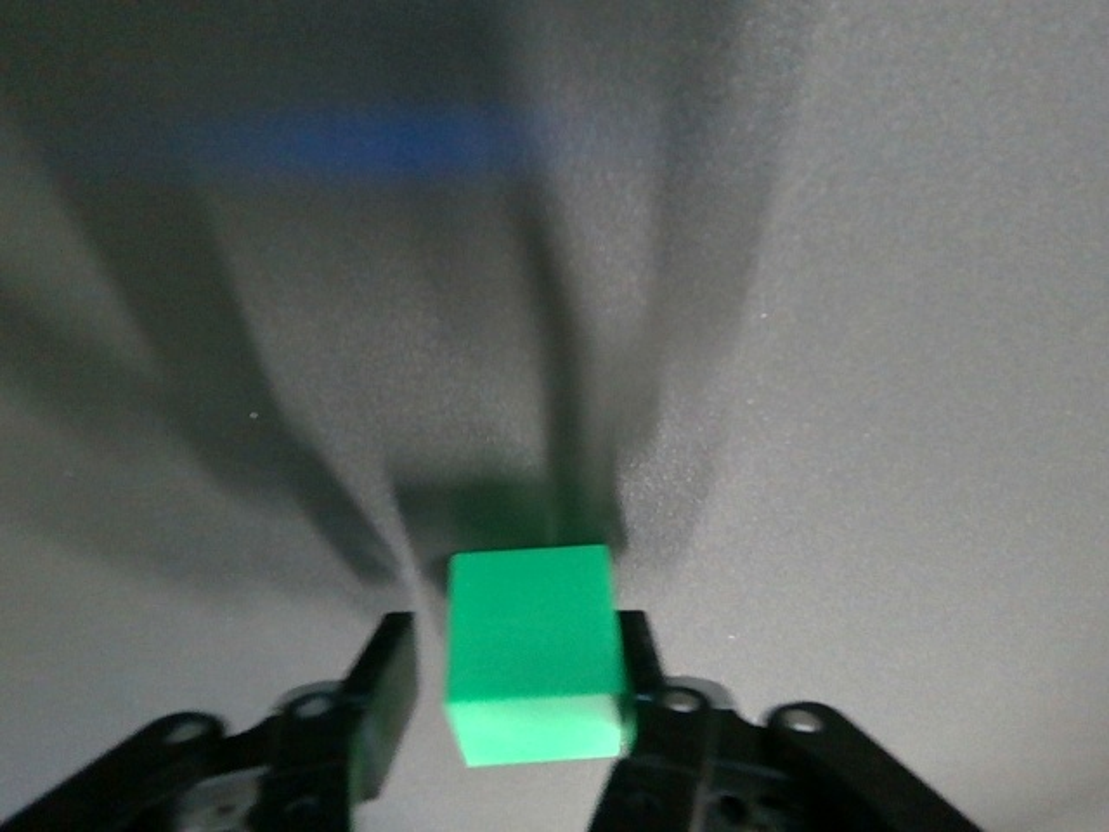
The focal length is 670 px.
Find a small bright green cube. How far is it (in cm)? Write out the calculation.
Pixel: (536, 652)
Edges: (528, 548), (542, 762)
Size in the image = √((542 − 528)² + (762 − 548)²) = 214 px
Actual size ≈ 4.6 cm
Depth = focal length × actual size ÷ size in the image = 670 × 4.6 ÷ 214 = 14.4 cm
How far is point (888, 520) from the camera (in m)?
0.149
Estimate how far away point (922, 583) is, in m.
0.169
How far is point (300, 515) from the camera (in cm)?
13.6
